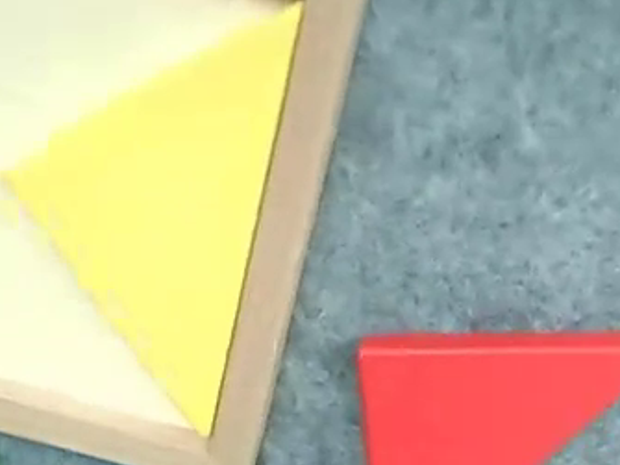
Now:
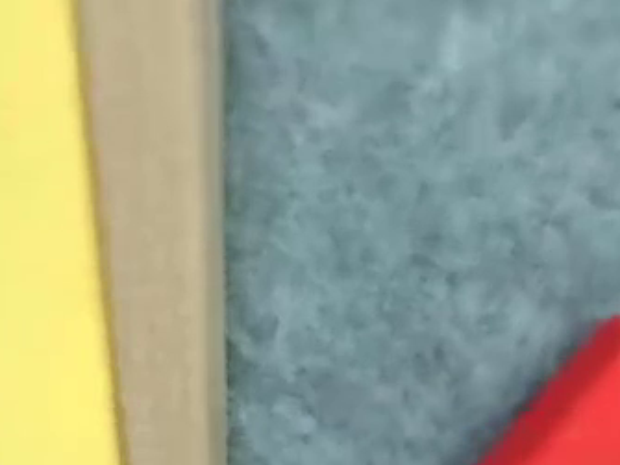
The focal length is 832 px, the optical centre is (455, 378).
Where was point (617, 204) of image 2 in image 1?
[500, 274]
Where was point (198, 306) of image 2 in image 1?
[286, 289]
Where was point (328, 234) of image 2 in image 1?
[354, 267]
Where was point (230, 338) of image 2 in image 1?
[291, 317]
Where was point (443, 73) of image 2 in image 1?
[422, 198]
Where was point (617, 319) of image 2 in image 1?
[496, 334]
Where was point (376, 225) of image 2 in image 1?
[379, 266]
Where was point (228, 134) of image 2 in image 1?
[316, 210]
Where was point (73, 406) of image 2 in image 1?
[207, 334]
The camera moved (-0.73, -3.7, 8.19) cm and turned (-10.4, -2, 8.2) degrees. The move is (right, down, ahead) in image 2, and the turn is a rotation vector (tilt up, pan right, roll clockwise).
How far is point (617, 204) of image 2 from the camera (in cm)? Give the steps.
In image 1: (500, 274)
Lens distortion: small
With the camera's turn undone = (500, 274) rotated by (10.4, 2, -8.2) degrees = (505, 108)
Disparity in x = 505 - 617 = -112 px
Pixels from centre = 505 - 455 = 50 px
Depth = (focal length · move right - pixels from centre · move ahead) / disparity = (832 · (-0.73) - 50 · 8.19) / (-112) = (-607.36 - 409.5) / (-112) = -1016.86 / (-112) = 9.1 cm
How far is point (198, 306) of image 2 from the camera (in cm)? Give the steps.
In image 1: (286, 289)
Lens distortion: small
With the camera's turn undone = (286, 289) rotated by (10.4, 2, -8.2) degrees = (289, 157)
Disparity in y = 157 - 306 = -149 px
Pixels from centre = 157 - 378 = -221 px
Depth = (focal length · move down - pixels from centre · move ahead) / disparity = (832 · (-3.7) - (-221) · 8.19) / (-149) = (-3078.4 - (-1809.99)) / (-149) = -1268.41 / (-149) = 8.5 cm
